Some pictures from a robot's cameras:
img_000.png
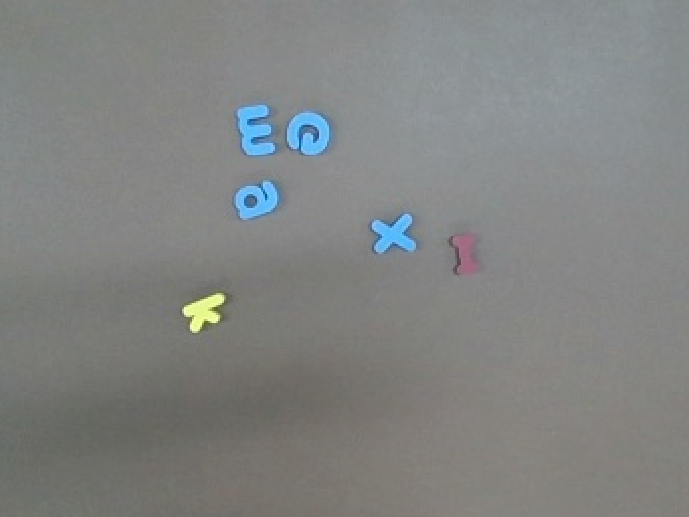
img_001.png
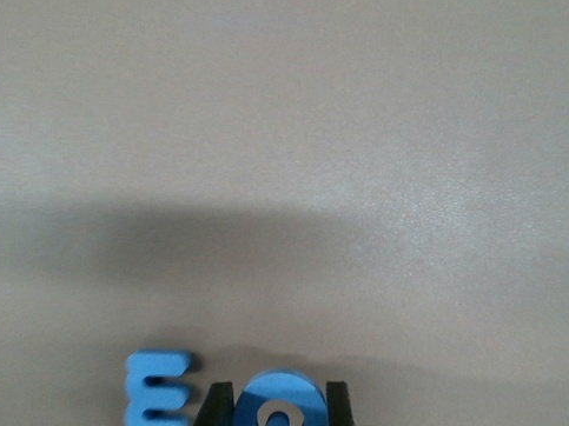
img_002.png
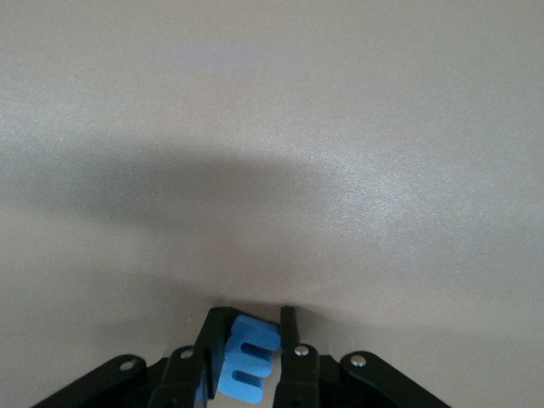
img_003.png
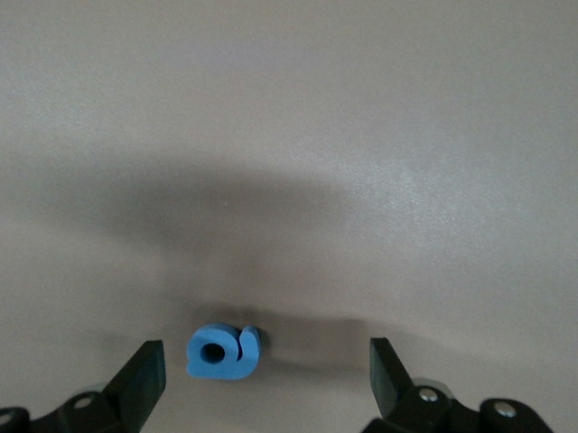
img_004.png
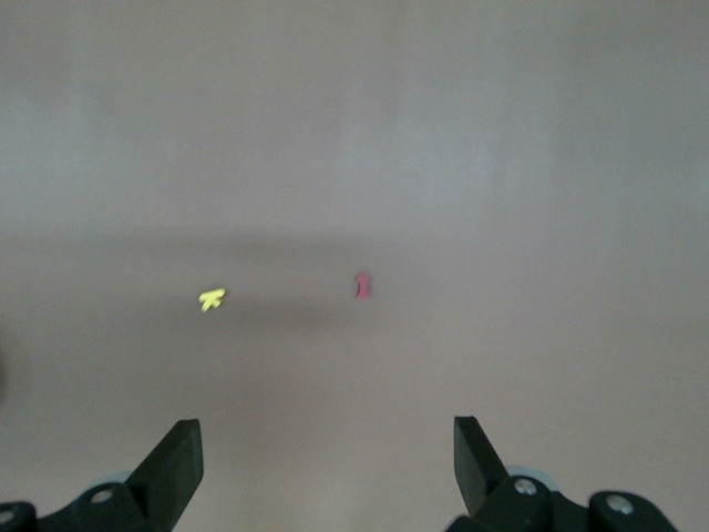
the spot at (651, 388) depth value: 58.7 centimetres
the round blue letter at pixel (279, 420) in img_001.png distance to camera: 14.3 centimetres
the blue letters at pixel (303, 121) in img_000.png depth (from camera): 58.9 centimetres
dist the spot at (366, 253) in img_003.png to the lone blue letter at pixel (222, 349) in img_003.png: 8.2 centimetres
